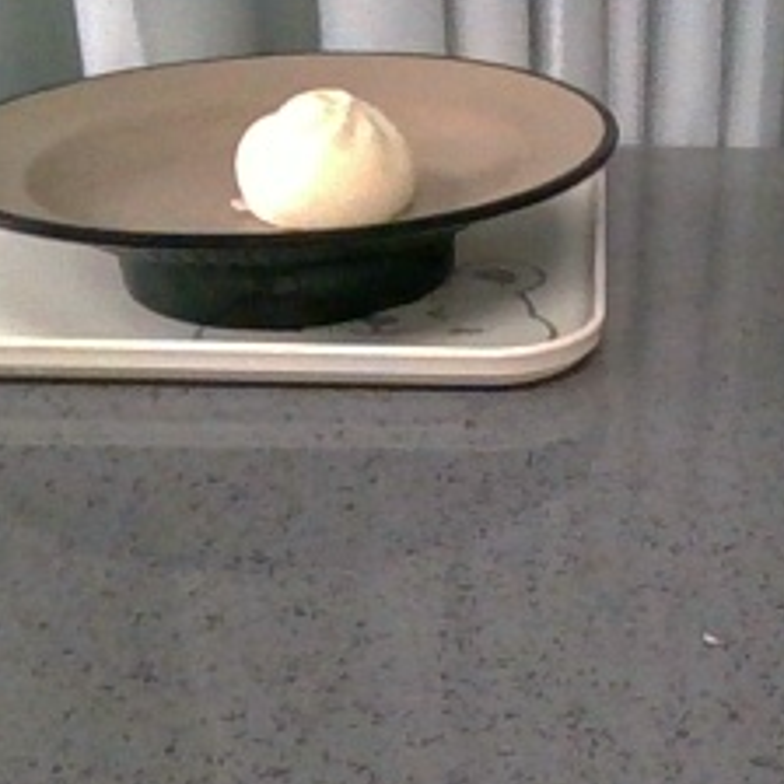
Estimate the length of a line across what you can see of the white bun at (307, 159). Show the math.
True span ≈ 5.7 cm
Endpoints: (236, 159), (411, 159)
Span in pixels = 411 - 236 = 175 px
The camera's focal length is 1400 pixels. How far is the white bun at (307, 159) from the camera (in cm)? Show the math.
Depth = focal length × true span / span in pixels = 1400 × 5.7 / 175 = 45.6 cm
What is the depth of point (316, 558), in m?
0.335
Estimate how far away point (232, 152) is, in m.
0.530
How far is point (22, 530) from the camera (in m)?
0.347
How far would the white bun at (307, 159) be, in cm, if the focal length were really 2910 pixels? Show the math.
Depth = focal length × true span / span in pixels = 2910 × 5.7 / 175 = 94.8 cm
